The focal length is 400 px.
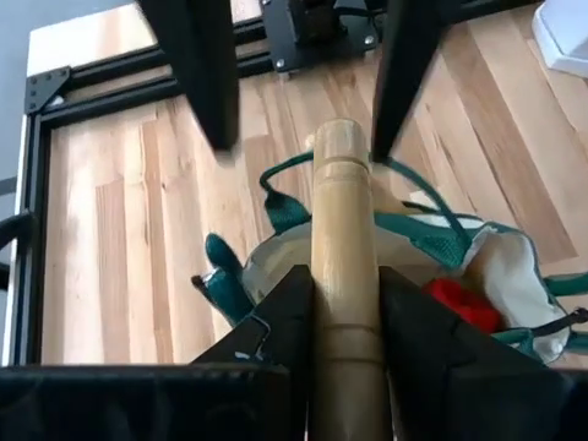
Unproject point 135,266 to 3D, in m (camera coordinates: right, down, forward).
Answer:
(-0.171, 0.050, 0.433)

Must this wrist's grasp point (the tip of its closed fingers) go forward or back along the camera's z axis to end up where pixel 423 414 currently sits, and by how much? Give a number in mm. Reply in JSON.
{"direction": "back", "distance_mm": 37}

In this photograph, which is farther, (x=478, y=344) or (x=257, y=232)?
(x=257, y=232)

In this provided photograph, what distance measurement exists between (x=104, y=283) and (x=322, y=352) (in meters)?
0.406

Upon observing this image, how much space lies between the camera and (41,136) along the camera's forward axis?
50.2 centimetres

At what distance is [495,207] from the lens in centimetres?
39.2

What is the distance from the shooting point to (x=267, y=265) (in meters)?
0.261

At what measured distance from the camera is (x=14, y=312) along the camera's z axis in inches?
16.48

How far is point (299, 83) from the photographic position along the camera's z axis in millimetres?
486

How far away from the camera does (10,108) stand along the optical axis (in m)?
1.732

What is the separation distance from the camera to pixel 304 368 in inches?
3.01

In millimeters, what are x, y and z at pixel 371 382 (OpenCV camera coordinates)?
(16, 34, 81)

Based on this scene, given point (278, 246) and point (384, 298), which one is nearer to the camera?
point (384, 298)

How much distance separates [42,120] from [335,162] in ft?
1.712

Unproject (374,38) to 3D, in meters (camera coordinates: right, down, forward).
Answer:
(0.095, -0.215, 0.466)

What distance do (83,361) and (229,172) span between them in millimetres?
248

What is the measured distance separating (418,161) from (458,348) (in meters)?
0.387

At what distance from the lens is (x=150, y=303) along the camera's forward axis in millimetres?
415

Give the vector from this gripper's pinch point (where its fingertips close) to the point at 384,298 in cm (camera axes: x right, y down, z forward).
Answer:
(0.7, -0.2, -1.9)

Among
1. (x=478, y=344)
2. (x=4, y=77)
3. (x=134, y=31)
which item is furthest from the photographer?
(x=4, y=77)

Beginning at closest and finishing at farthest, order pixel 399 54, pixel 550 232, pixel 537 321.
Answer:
pixel 399 54 → pixel 537 321 → pixel 550 232

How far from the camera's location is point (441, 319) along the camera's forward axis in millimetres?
73

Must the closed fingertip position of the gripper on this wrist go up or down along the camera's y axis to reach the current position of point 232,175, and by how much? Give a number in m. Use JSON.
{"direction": "up", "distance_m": 0.071}

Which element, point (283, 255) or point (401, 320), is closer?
point (401, 320)

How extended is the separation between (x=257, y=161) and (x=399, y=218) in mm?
237

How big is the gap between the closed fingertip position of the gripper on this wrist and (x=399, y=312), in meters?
0.029

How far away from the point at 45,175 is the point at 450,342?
0.542 metres
